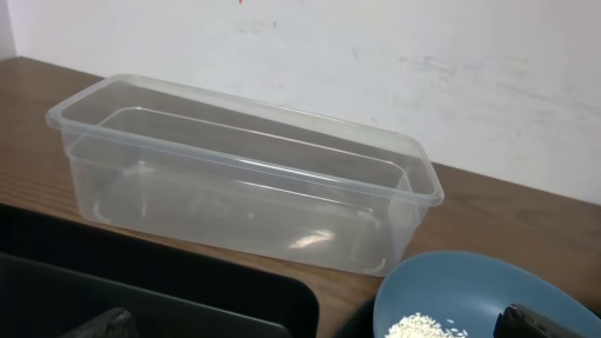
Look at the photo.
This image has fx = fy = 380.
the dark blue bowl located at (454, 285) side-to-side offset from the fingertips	0.119 meters to the right
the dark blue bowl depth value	0.332 meters
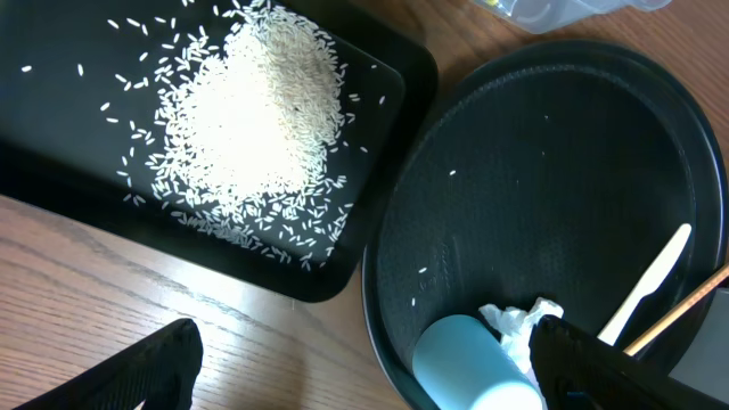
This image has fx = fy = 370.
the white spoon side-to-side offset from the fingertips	0.286 meters to the right
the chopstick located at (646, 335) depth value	0.357 meters
